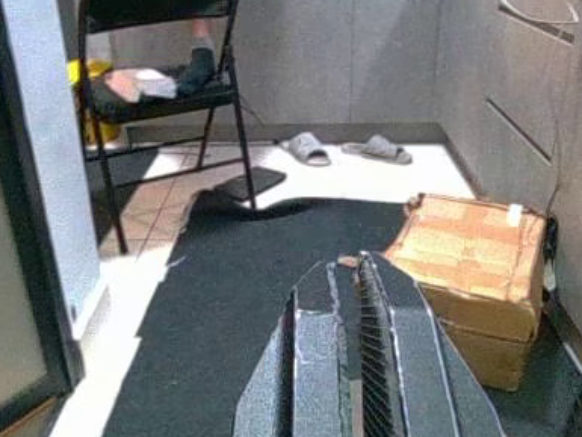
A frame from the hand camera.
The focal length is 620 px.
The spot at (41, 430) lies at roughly 43 in from the camera.
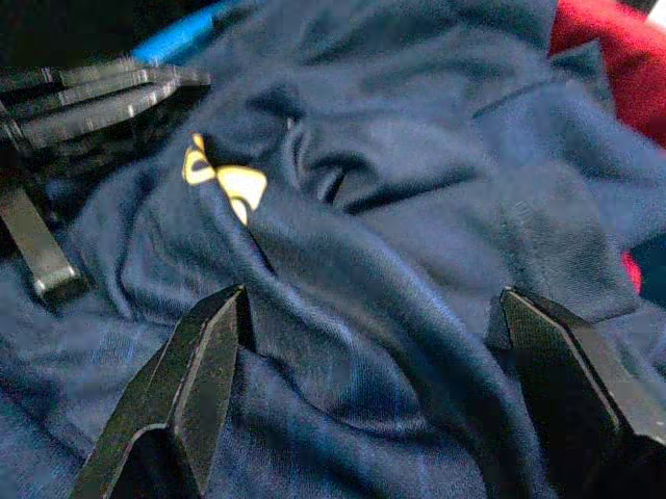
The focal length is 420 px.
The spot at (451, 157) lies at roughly 5 in from the camera.
